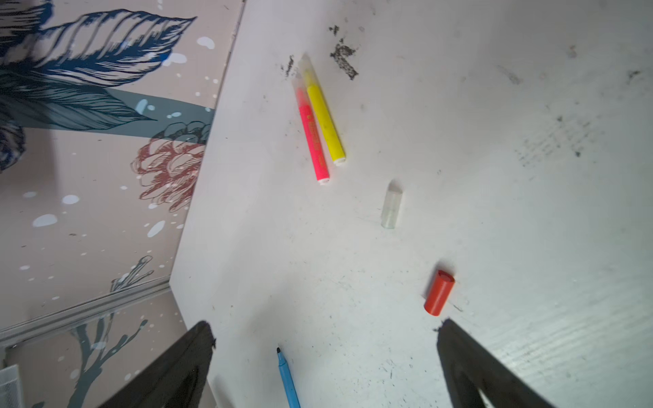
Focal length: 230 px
3D dist pixel <539, 27> to pixel <370, 269> - 9.6 inches
measured distance pixel <495, 381> to pixel <180, 323> - 37.1 inches
pixel <370, 269> depth value - 10.8 inches
measured distance pixel <196, 294> to pixel <184, 190> - 10.5 inches
distance from camera to pixel <539, 27> - 6.4 inches
pixel <196, 294> distance from viewpoint - 24.7 inches
depth to pixel <184, 190> - 23.5 inches
